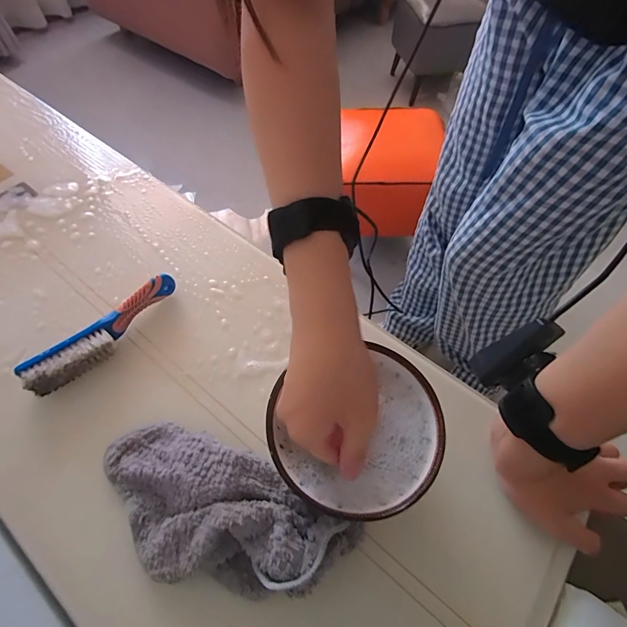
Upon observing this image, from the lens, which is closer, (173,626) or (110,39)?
(173,626)

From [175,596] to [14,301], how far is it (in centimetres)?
34.0

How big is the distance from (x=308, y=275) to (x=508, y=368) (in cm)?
18.6

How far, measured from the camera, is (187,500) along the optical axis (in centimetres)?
28.2

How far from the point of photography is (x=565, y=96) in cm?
36.7

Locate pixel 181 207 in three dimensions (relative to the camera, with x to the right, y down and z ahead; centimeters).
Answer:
(-17.1, -13.8, 48.9)

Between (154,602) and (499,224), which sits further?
(499,224)

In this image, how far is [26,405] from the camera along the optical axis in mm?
344

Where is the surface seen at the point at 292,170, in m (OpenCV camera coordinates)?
(-0.014, -0.093, 0.244)

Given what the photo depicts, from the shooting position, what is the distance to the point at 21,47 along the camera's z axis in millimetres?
1657

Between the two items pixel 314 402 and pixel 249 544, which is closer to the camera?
pixel 314 402

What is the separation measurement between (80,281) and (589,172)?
53.6 centimetres

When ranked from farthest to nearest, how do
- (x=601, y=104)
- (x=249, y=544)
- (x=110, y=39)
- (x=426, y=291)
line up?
(x=110, y=39) → (x=426, y=291) → (x=601, y=104) → (x=249, y=544)

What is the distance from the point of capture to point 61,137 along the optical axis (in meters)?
0.56

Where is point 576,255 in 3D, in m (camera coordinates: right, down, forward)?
(0.343, -0.075, 0.491)

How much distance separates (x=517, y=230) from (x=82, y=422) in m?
0.50

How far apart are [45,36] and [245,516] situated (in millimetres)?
2398

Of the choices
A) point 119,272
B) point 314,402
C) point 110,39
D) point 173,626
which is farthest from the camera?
point 110,39

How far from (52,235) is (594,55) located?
60.3 cm

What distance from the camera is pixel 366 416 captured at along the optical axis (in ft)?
0.76

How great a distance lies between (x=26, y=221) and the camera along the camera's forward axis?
18.51 inches

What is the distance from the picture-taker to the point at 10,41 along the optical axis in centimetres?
161.0

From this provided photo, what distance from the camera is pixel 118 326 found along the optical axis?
372mm
